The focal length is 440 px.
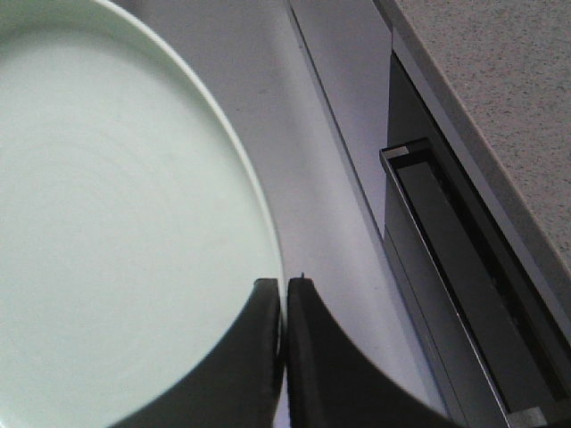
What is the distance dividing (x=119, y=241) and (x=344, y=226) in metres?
1.18

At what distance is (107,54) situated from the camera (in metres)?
0.15

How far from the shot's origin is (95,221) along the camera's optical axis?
0.16m

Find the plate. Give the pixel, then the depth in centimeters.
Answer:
(117,232), 15.5 centimeters

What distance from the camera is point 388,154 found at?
70.8 centimetres

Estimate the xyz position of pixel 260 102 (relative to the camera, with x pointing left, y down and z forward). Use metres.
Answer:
(0.078, -0.319, 1.460)

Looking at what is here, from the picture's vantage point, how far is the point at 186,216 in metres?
0.15

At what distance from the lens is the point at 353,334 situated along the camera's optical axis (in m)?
1.12

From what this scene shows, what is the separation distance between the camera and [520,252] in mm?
414

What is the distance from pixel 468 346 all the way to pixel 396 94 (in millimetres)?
386

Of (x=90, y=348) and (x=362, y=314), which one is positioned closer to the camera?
(x=90, y=348)

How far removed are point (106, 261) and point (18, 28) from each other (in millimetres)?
86

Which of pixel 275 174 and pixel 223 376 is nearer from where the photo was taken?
pixel 223 376

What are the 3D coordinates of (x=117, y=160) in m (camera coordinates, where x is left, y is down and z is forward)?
(0.057, -0.013, 0.152)

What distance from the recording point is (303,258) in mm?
1267

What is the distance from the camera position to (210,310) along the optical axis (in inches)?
5.83

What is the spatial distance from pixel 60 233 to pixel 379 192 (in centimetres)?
93.6

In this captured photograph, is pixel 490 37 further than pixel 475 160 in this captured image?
Yes
